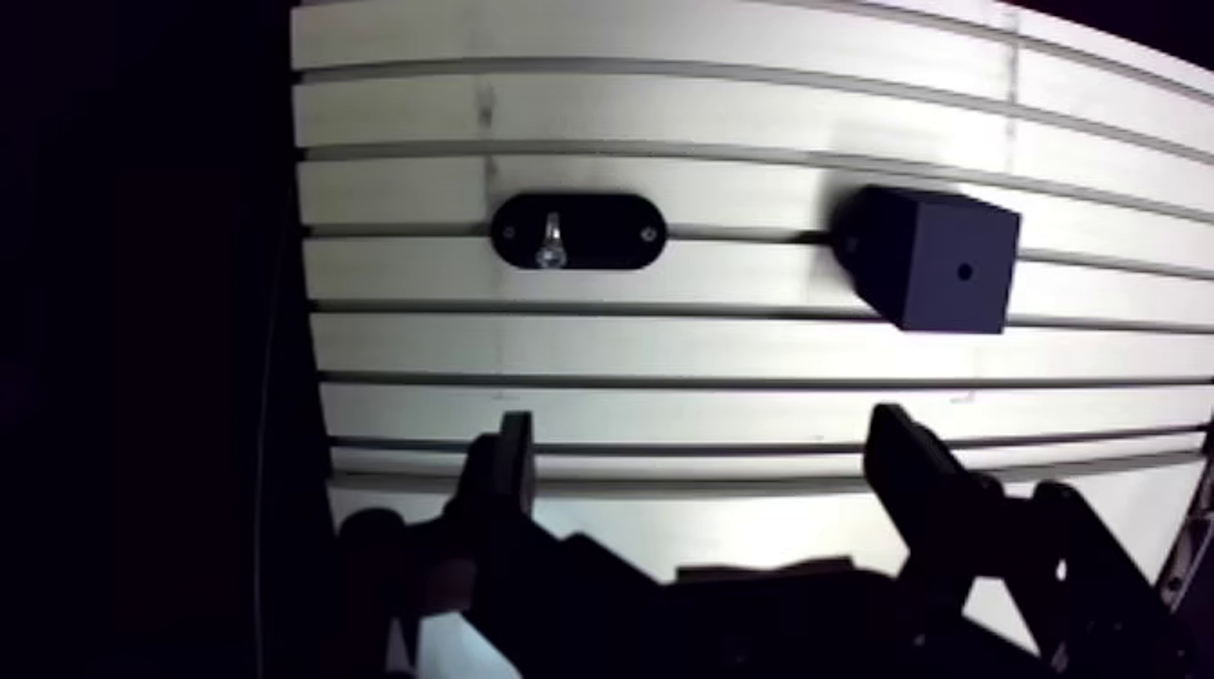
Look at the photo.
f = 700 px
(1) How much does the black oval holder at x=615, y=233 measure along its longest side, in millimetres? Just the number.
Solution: 107
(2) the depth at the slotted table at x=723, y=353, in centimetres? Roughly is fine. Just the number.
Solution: 44
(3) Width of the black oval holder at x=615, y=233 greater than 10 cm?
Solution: no
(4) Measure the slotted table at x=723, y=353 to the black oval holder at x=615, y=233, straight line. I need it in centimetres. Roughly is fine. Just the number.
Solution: 11
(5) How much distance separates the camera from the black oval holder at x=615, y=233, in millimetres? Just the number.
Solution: 401
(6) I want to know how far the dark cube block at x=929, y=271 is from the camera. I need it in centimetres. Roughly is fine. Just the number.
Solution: 35
